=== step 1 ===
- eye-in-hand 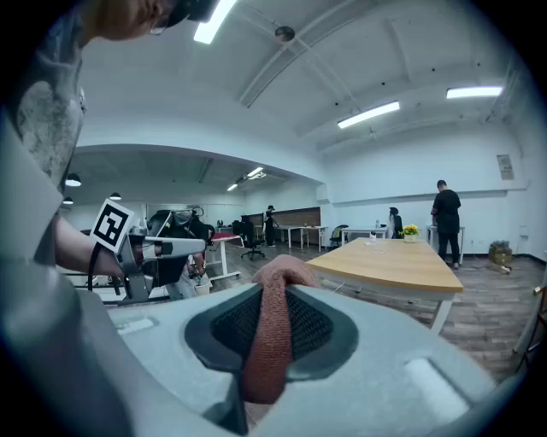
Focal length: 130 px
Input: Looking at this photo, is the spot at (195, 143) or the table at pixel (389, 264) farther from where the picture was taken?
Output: The spot at (195, 143).
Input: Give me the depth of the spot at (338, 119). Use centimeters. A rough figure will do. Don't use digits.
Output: Two hundred twenty-three centimetres.
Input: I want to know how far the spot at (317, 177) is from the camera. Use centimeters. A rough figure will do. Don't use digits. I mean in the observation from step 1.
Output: Three hundred forty-three centimetres.
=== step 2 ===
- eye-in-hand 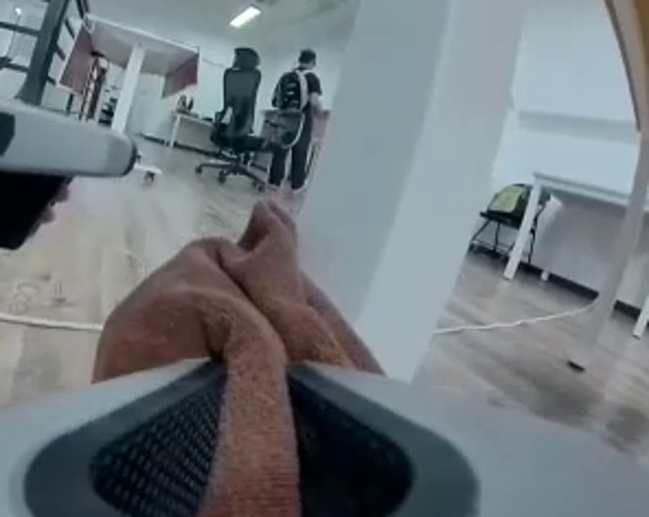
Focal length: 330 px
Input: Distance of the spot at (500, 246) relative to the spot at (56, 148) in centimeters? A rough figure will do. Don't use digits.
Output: Three hundred forty-seven centimetres.
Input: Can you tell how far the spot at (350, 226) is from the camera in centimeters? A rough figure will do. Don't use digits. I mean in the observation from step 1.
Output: Three hundred thirty-nine centimetres.
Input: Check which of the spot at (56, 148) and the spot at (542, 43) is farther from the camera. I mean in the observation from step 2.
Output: The spot at (542, 43).
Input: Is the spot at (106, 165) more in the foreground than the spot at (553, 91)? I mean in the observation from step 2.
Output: Yep.
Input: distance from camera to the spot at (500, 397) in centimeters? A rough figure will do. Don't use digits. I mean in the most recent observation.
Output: Sixty-one centimetres.
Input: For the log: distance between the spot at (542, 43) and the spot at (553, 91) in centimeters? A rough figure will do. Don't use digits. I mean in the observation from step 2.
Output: Fifty-two centimetres.
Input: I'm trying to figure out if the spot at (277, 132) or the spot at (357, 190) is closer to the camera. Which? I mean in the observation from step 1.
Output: The spot at (277, 132).
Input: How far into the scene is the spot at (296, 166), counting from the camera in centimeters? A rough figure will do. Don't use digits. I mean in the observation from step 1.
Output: Two hundred eighty-eight centimetres.
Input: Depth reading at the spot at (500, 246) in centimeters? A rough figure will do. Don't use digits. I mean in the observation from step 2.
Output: Three hundred eight centimetres.
